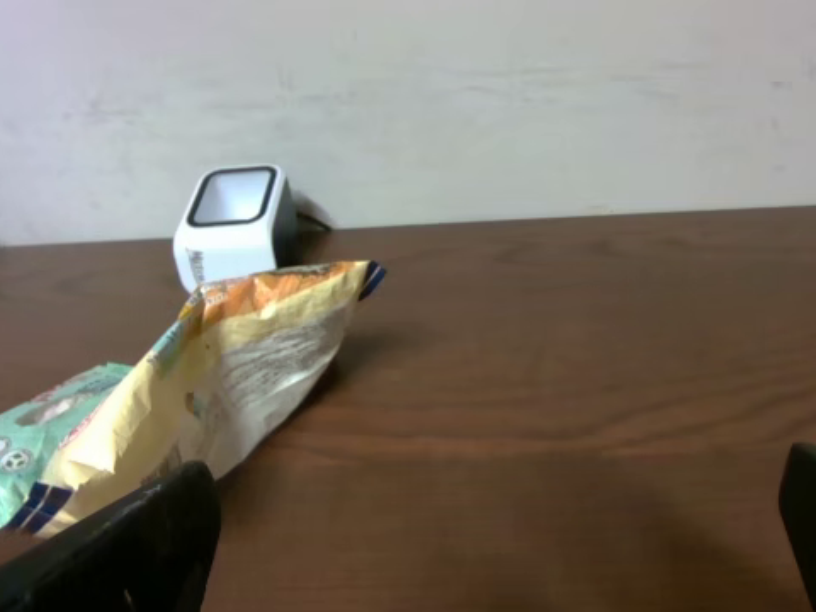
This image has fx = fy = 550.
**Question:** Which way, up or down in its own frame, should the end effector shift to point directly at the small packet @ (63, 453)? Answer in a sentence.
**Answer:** Shift down.

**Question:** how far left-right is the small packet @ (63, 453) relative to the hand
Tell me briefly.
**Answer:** Maybe 0.177m to the left.

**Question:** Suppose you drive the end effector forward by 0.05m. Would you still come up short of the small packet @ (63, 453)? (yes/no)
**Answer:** Yes

